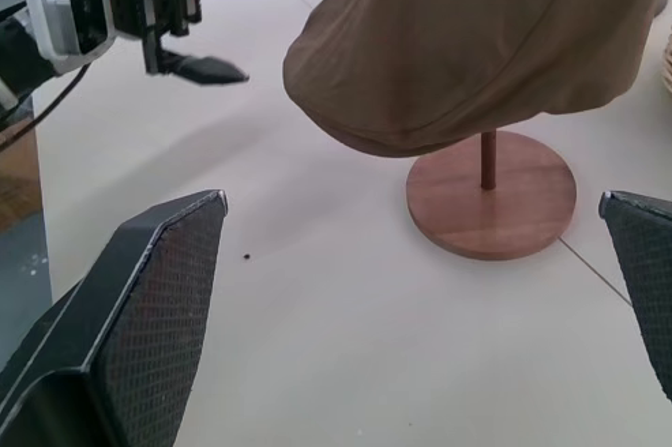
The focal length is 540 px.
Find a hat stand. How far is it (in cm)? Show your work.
Position in the image: (490, 198)
Edges: (416, 224), (570, 172)
Apparent span = √((570 − 416)² + (224 − 172)²) = 163 px
Physical span ≈ 13.5 cm
Depth = focal length × physical span / apparent span = 540 × 13.5 / 163 = 44.7 cm
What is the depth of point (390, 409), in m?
0.331
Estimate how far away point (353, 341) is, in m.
0.370
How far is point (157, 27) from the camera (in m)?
0.388
